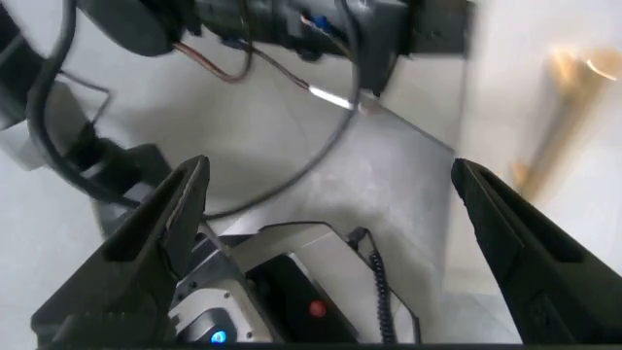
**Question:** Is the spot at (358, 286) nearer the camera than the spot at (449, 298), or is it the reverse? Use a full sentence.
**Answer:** In this photo, of the spot at (358, 286) and the spot at (449, 298), the one closer to the camera is the spot at (358, 286).

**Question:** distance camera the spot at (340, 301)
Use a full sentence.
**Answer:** Seen from the camera, the spot at (340, 301) lies at a depth of 22.0 in.

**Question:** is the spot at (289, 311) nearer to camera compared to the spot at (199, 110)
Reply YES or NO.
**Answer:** YES

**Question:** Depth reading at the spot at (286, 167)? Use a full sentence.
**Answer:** From the viewpoint of this photo, the spot at (286, 167) is 38.7 in away.

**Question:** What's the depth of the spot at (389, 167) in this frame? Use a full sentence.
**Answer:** The distance from the camera to the spot at (389, 167) is 36.0 in.

